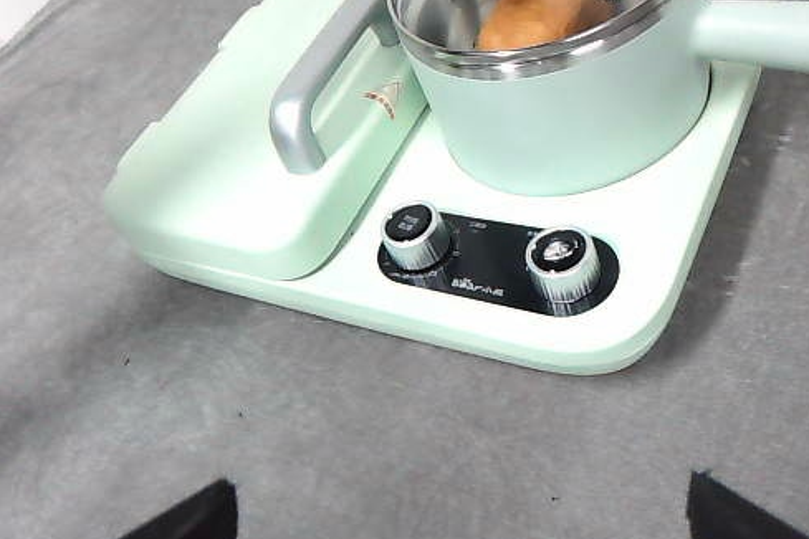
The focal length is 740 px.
Query: From the wrist camera's point of view, how high or low is the orange-brown potato relative to the gripper's aim? Give it in mm. Use signs: + is up.
Result: 86
Query: which way to nudge the arm for the knob seen at (560, 255), left or right
Result: right
Query: So if I just push forward from here, do I pass within 50 millimetres of the lid seen at (490, 4)?
Result: no
Query: Say whether the orange-brown potato is left of the gripper.
Result: no
